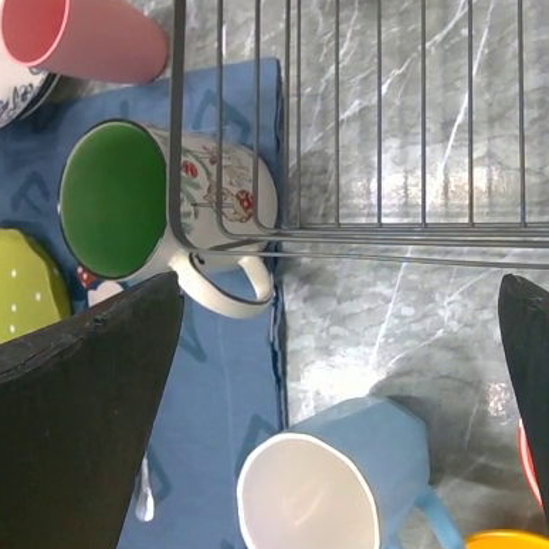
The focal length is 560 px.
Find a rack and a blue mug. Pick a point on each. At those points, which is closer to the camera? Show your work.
Rack: pixel (470, 56), depth: about 35.9 cm
Blue mug: pixel (328, 488), depth: about 31.6 cm
Compare the depths: 31.6 < 35.9
Answer: blue mug
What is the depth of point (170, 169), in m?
0.324
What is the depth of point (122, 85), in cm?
50.0
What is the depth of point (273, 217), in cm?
41.3
